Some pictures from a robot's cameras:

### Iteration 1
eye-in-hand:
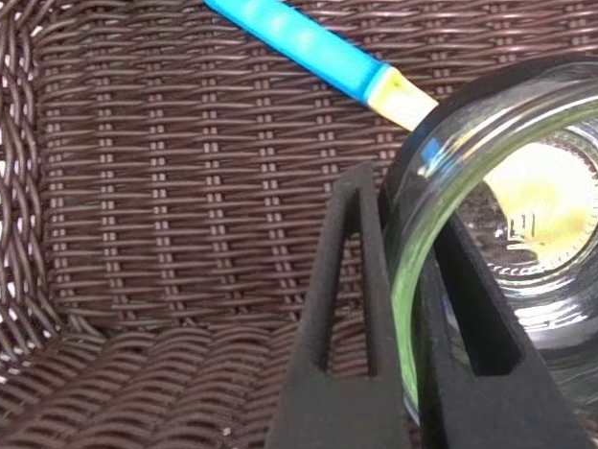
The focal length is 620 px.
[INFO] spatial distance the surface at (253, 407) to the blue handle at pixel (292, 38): 11.6cm
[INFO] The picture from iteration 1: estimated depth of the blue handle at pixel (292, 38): 20.4cm
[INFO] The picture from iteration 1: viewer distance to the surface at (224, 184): 22.0cm

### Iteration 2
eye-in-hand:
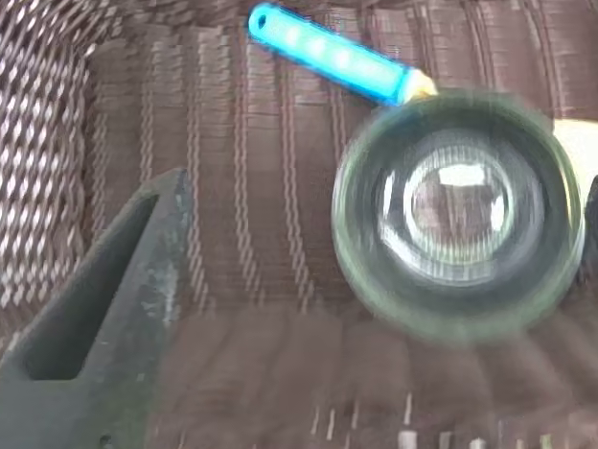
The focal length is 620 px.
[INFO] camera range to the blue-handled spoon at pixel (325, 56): 24.5cm
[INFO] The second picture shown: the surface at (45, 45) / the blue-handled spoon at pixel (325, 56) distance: 11.3cm
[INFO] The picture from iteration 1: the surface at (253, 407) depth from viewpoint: 17.5cm
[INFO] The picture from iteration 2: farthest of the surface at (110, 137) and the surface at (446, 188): the surface at (110, 137)
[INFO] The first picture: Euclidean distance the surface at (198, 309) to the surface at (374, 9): 12.1cm
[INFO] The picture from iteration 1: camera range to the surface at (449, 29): 20.6cm
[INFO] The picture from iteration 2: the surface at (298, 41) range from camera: 24.9cm
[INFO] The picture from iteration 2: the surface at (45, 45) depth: 25.4cm
